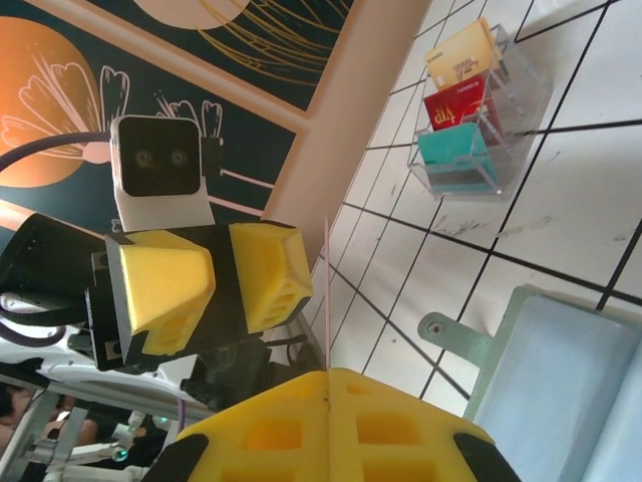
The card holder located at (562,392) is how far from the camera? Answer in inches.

8.0

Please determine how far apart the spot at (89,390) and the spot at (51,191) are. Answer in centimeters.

37.1

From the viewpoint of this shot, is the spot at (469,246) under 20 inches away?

Yes

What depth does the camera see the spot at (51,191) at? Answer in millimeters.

648

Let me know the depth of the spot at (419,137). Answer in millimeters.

381

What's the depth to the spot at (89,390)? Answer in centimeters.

44.6

